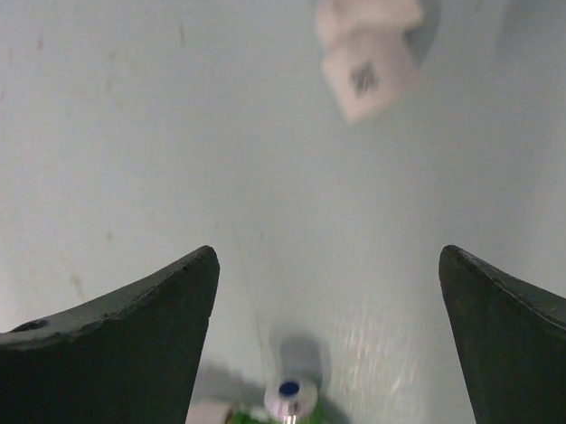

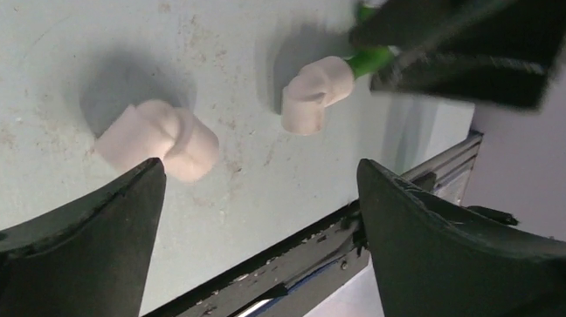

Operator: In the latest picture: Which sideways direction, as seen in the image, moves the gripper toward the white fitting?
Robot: left
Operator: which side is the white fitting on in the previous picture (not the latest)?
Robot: right
